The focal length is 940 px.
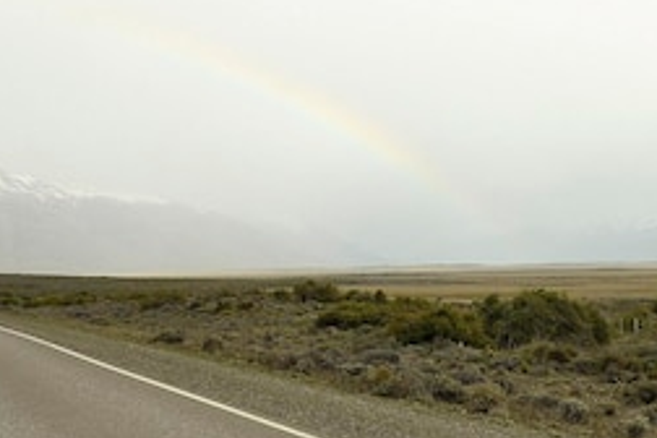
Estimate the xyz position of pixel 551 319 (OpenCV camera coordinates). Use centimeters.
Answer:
(696, 316, 2870)

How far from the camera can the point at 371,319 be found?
104 ft

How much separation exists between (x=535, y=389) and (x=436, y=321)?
818 cm

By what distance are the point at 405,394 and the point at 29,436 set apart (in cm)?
713

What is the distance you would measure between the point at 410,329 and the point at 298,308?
15.8 m

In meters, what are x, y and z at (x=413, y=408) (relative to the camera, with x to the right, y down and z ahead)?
(1.37, 3.03, 14.95)

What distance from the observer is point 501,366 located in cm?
2240

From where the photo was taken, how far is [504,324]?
28831 millimetres

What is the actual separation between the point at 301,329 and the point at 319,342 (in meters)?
5.11

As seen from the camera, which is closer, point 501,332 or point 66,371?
point 66,371

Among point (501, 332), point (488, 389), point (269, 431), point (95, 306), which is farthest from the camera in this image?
point (95, 306)

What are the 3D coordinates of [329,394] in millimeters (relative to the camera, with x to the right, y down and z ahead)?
(60, 2973, 15984)

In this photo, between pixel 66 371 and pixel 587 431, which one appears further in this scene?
pixel 66 371

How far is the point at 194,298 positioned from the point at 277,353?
2927 cm

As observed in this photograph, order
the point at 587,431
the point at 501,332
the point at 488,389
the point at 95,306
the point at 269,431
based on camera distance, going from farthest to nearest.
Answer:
the point at 95,306 → the point at 501,332 → the point at 488,389 → the point at 587,431 → the point at 269,431

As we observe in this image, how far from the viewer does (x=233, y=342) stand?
28.7m

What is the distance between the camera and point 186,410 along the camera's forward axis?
44.0 feet

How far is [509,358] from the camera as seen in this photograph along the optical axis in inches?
918

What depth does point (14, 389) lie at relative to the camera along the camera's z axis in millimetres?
16014

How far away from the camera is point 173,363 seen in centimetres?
2108

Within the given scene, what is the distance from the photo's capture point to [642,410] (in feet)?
54.8

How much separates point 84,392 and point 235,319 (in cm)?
2381
